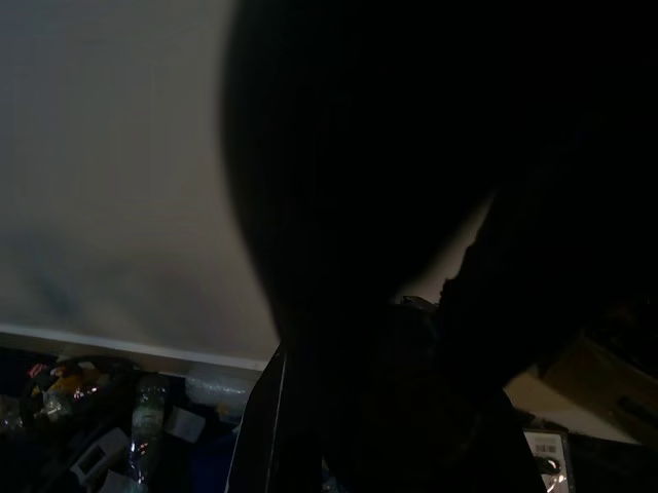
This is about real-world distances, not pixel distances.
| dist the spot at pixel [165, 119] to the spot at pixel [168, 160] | 0.045 meters |
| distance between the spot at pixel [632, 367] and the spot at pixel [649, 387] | 0.033 meters |
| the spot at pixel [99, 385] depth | 0.743 meters |
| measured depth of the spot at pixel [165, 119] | 0.332 meters |
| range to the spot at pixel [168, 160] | 0.367 meters |
